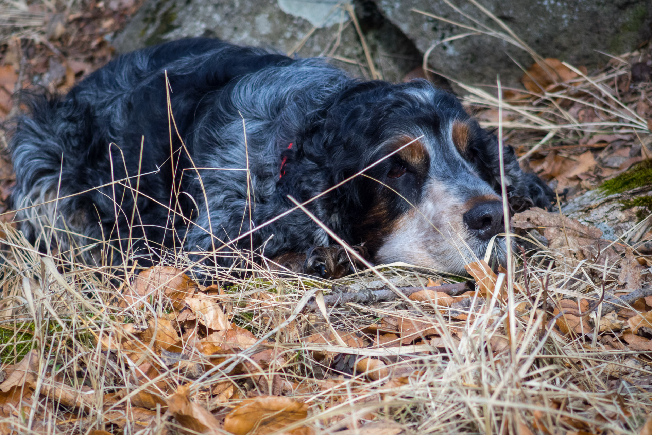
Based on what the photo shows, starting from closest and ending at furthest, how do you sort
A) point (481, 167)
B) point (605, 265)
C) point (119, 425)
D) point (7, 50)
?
point (119, 425) < point (605, 265) < point (481, 167) < point (7, 50)

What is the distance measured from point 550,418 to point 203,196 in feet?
10.0

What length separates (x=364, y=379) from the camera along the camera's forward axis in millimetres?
2264

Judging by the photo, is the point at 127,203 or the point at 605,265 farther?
the point at 127,203

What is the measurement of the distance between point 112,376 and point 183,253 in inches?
45.5

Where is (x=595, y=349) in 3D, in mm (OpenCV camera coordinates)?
(1228, 602, 2438)

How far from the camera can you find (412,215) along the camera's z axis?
3.51m

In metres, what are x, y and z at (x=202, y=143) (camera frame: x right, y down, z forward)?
(-0.98, -0.59, 4.26)

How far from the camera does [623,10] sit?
5566mm

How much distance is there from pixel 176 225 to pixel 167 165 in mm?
492

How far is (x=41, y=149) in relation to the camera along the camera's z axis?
16.0 feet

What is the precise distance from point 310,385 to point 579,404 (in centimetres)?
109

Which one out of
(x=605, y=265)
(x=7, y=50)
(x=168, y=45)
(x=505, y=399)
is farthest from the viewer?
(x=7, y=50)

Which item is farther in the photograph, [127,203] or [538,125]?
[538,125]

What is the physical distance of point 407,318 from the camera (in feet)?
8.45

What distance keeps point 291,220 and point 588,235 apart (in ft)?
6.47

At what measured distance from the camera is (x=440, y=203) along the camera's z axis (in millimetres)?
3350

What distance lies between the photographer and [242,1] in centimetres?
656

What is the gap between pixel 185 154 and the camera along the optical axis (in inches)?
169

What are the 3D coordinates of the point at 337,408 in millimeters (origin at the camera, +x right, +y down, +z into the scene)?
(43, 716, 2006)

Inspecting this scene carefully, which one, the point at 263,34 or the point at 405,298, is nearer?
the point at 405,298

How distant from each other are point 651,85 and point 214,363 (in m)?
5.11

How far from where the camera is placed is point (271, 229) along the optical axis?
3758 millimetres
